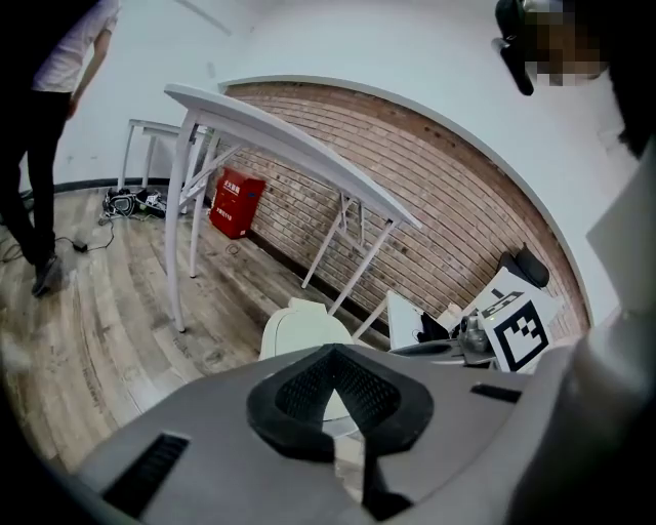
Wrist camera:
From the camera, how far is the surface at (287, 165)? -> roughly 1058mm
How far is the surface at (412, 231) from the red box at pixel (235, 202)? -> roughly 1308mm
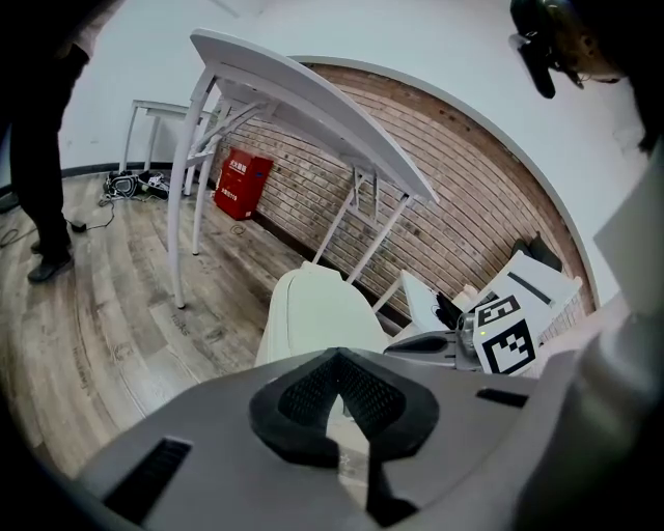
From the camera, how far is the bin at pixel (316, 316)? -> roughly 261mm
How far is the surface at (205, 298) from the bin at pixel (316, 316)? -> roughly 575mm
